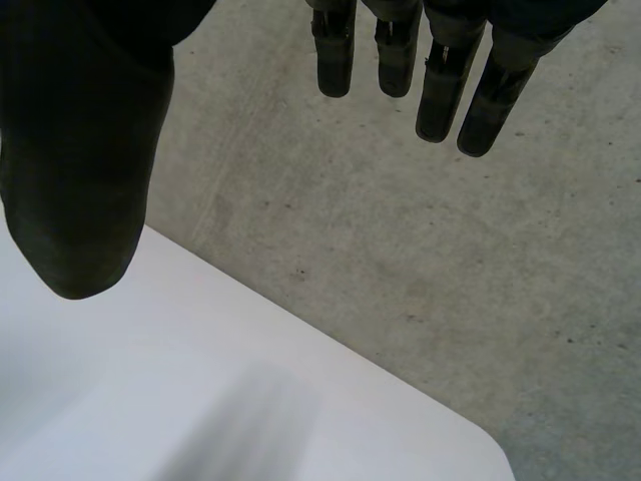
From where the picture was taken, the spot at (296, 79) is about 64.4 centimeters away.
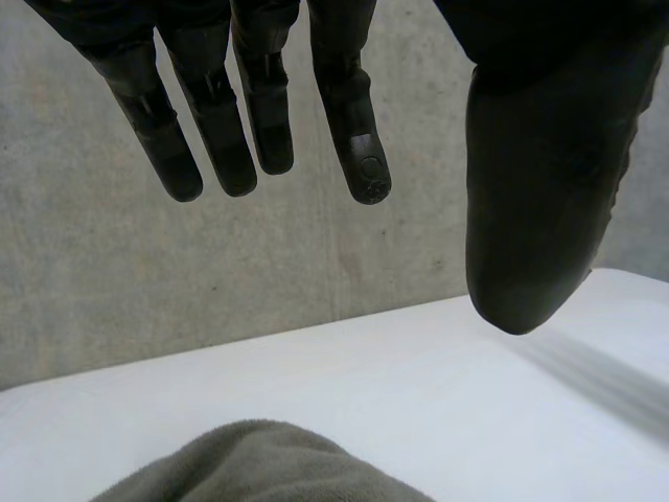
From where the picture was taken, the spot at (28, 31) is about 53.1 centimeters away.
